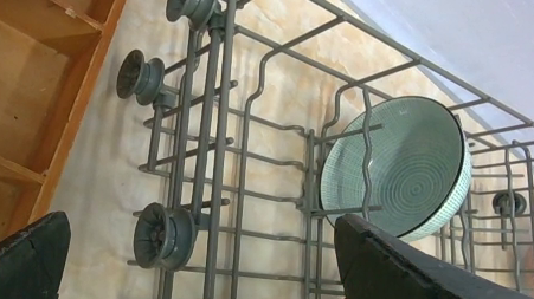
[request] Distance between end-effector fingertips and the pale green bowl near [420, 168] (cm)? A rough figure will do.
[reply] approximately 24 cm
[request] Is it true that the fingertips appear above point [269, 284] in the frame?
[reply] yes
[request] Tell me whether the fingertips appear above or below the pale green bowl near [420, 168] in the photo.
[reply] below
